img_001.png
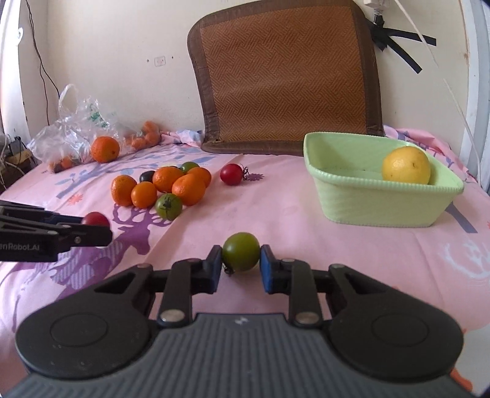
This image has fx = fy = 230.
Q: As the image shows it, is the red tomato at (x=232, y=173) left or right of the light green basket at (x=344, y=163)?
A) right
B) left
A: B) left
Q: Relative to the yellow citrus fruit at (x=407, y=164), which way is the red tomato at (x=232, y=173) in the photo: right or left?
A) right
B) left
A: B) left
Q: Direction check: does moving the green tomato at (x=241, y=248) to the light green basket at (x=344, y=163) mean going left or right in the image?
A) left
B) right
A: B) right
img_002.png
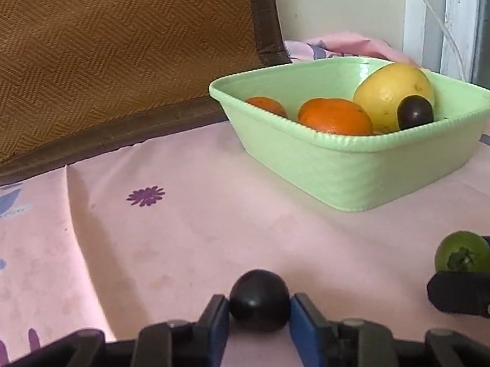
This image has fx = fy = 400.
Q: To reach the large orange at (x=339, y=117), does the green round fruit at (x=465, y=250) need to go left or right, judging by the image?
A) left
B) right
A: A) left
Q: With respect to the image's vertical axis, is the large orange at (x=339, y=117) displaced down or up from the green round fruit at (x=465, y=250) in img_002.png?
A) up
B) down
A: A) up
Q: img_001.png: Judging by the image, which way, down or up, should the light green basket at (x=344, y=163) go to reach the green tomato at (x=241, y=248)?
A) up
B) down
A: B) down
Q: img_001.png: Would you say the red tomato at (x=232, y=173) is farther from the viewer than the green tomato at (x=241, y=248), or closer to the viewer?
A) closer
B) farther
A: B) farther
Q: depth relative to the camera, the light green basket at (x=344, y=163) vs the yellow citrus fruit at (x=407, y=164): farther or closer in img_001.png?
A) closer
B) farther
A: B) farther
